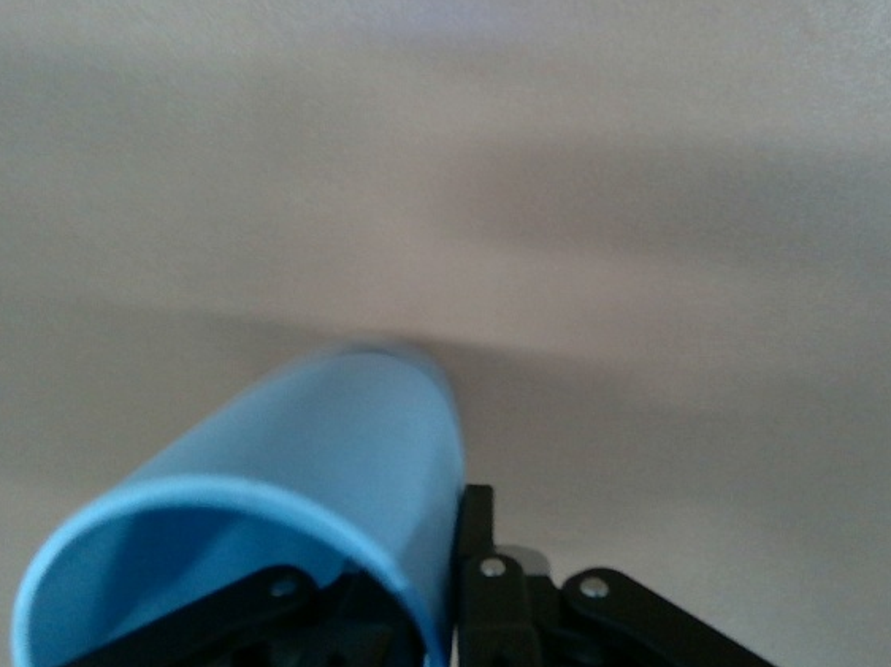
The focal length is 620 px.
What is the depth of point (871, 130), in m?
0.17
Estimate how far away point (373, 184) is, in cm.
18.0
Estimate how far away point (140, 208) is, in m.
0.18
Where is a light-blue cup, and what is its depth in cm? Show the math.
Pixel: (328, 471)
Edge pixels: (75, 513), (455, 513)
Size in pixels = 455 - 75 = 380 px
True size ≈ 7.5 cm
Depth = focal length * true size / size in pixels = 620 * 7.5 / 380 = 12.2 cm
